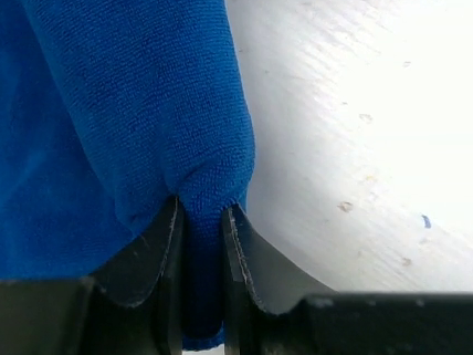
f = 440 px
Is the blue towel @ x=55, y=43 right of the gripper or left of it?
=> Left, as far as I can tell.
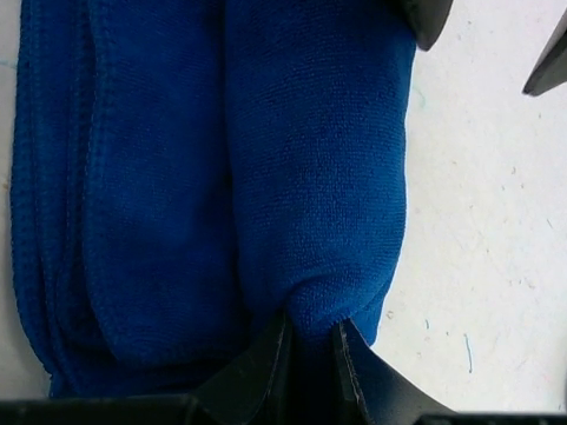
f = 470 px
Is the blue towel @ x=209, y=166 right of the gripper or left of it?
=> Left, as far as I can tell.
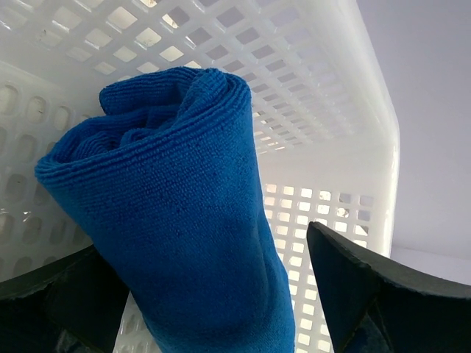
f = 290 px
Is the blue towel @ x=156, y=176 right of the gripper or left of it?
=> Left, as far as I can tell.
